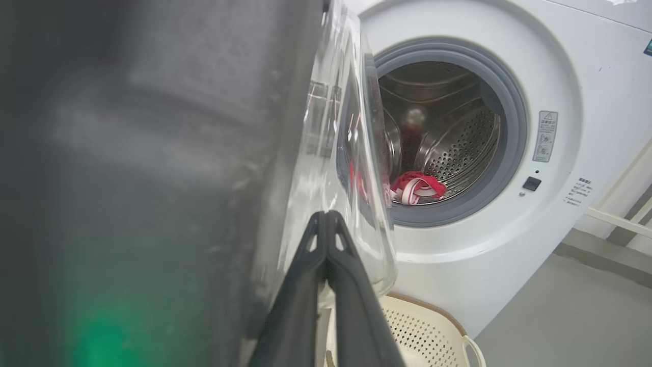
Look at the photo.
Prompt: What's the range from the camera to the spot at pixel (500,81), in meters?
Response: 0.367 m.

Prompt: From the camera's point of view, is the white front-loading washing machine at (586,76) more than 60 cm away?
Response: No.

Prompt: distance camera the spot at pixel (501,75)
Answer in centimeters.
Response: 36.2 cm.

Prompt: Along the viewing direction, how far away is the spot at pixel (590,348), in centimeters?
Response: 67.9 cm.

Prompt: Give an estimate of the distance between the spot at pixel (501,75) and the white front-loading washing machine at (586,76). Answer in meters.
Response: 0.106 m.

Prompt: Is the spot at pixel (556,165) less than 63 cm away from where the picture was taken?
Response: Yes.

